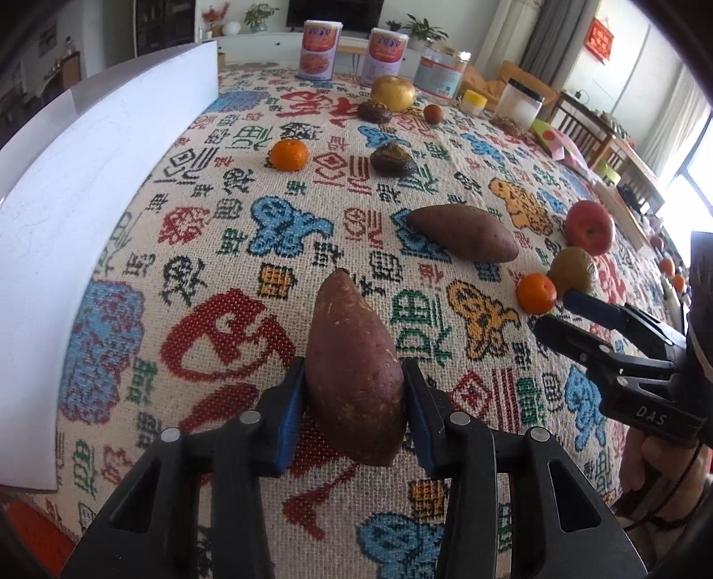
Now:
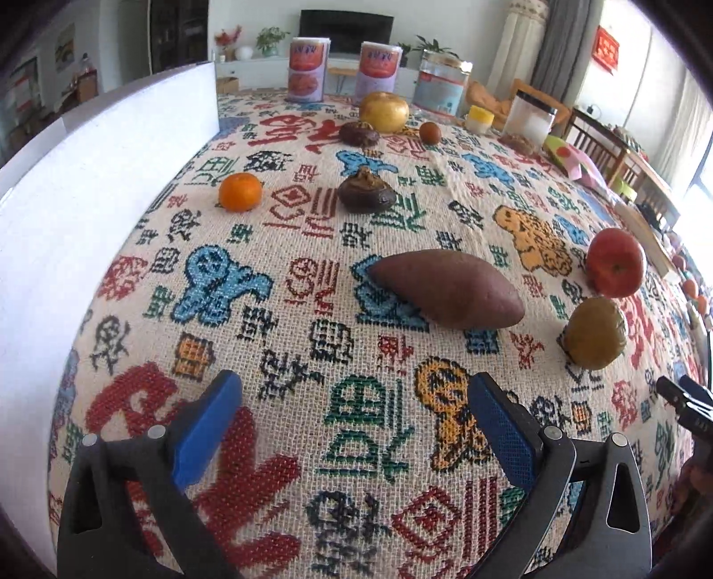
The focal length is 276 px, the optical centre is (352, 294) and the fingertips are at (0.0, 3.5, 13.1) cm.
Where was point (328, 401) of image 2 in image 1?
[390, 307]
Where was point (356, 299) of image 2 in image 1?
[398, 238]
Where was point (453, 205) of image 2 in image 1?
[457, 175]
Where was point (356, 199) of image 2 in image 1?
[387, 166]
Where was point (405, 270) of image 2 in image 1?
[436, 217]
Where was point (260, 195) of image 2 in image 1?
[306, 158]
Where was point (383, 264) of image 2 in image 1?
[417, 214]
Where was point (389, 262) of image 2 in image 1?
[422, 212]
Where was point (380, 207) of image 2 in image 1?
[405, 173]
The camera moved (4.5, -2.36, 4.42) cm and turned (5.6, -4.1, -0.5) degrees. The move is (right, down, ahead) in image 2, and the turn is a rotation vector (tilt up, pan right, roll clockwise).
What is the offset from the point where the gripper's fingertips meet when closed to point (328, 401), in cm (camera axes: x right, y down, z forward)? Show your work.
In image 1: (390, 307)
Lens distortion: small
Without the rotation = (390, 307) rotated by (-5.6, 4.1, 0.5) degrees = (411, 335)
Parallax in x = 411 - 328 = 83 px
Pixels from centre = 411 - 352 = 59 px
Depth = (focal length · move right - pixels from centre · move ahead) / parallax = (276 · 4.5 - 59 · 4.42) / 83 = (1242 - 260.78) / 83 = 981.22 / 83 = 11.8 cm
Right of the camera ≈ -1.1 cm
Down from the camera ≈ 4.8 cm
Offset = (right, down, depth) - fingertips = (-1.1, 4.8, 11.8) - (0.0, 3.5, 13.1) = (-1.1, 1.3, -1.3) cm
Between the fingers? yes
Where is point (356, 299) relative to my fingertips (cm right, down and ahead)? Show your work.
In image 1: (398, 238)
Lens distortion: small
Without the rotation = (398, 238) rotated by (-5.6, 4.1, 0.5) degrees = (418, 266)
Parallax in x = 418 - 356 = 62 px
Pixels from centre = 418 - 352 = 66 px
Depth = (focal length · move right - pixels from centre · move ahead) / parallax = (276 · 4.5 - 66 · 4.42) / 62 = (1242 - 291.72) / 62 = 950.28 / 62 = 15.3 cm
Right of the camera = (x - centre x) · depth / focal length = (356 - 352) · 15.3 / 276 = 0.2 cm
Down from the camera = (y - centre y) · depth / focal length = (299 - 294) · 15.3 / 276 = 0.3 cm
Offset = (right, down, depth) - fingertips = (0.2, 0.3, 15.3) - (0.0, 3.5, 13.1) = (0.2, -3.2, 2.2) cm
Between the fingers? no
